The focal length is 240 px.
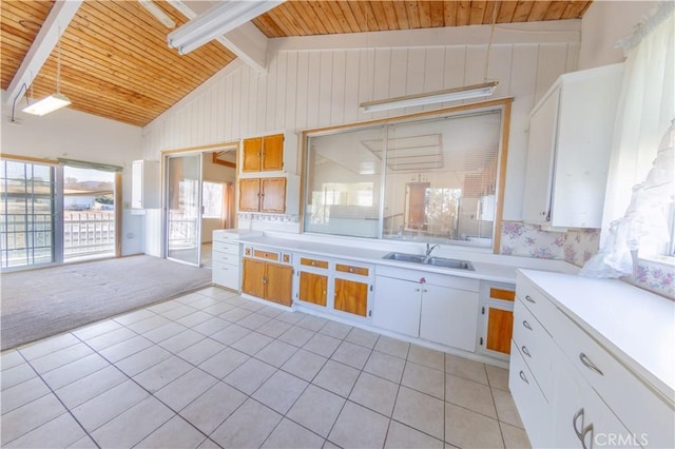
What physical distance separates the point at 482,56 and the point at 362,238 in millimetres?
2410

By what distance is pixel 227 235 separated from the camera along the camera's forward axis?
147 inches

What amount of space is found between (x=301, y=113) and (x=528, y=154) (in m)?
2.89

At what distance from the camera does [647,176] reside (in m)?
1.34

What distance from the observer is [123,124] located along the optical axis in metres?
5.51

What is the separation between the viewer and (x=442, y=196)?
9.18ft

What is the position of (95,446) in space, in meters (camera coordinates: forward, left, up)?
(1.35, 1.36, -1.24)

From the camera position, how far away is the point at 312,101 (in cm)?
352

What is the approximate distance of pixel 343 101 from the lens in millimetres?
3303

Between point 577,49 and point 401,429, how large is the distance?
3.58 meters

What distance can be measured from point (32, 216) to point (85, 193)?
885 mm

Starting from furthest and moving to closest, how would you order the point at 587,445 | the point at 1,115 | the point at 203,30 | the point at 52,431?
1. the point at 1,115
2. the point at 203,30
3. the point at 52,431
4. the point at 587,445

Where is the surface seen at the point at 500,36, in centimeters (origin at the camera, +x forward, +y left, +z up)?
(249, -168, 195)

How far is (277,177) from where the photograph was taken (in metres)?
3.49

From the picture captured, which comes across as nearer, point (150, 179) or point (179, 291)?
point (179, 291)

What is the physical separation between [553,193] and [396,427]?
6.55ft

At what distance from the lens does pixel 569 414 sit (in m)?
1.05

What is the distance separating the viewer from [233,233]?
382cm

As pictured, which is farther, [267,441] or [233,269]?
[233,269]

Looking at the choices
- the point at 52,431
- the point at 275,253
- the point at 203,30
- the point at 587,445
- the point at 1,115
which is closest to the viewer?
the point at 587,445

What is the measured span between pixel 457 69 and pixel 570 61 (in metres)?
0.98

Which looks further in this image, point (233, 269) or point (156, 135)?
point (156, 135)

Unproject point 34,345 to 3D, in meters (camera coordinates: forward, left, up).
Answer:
(2.21, 2.78, -1.11)
